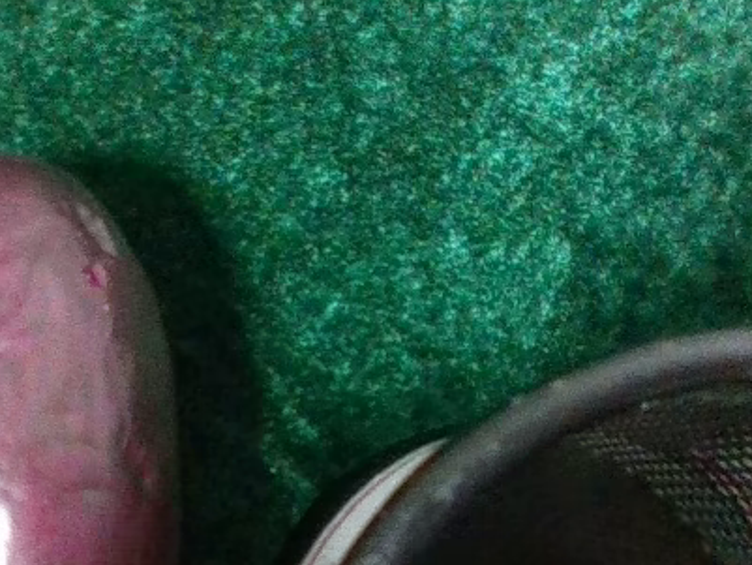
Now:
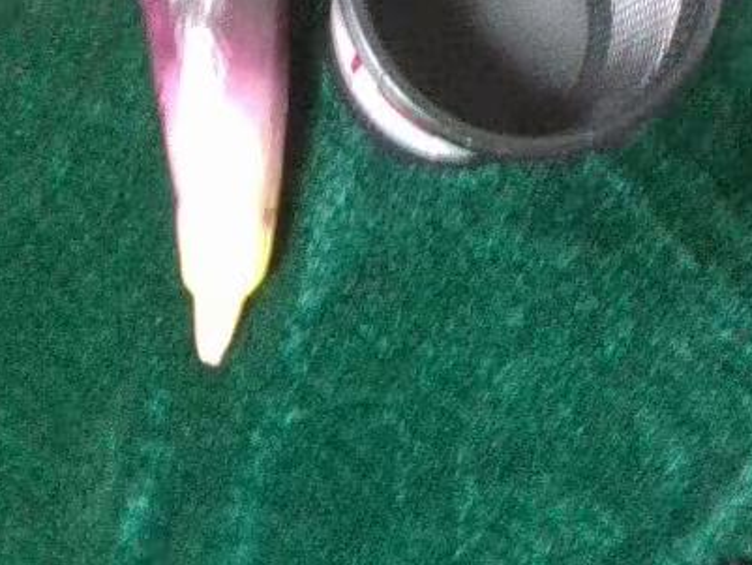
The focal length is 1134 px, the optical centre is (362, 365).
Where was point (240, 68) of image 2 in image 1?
out of view
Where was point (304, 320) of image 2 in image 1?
out of view
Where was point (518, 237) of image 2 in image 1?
out of view
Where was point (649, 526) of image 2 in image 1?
out of view
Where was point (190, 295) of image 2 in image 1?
out of view
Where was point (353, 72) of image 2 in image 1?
out of view
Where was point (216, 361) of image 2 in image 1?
out of view
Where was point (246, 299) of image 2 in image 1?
out of view
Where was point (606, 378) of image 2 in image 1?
out of view
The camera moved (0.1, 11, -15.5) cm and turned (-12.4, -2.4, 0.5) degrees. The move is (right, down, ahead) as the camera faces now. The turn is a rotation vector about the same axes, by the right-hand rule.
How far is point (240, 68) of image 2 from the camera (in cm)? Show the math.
In image 1: out of view, so can't triangulate
Estimated depth ≈ 30.5 cm
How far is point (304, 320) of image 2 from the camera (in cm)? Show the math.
In image 1: out of view, so can't triangulate
Estimated depth ≈ 35.0 cm
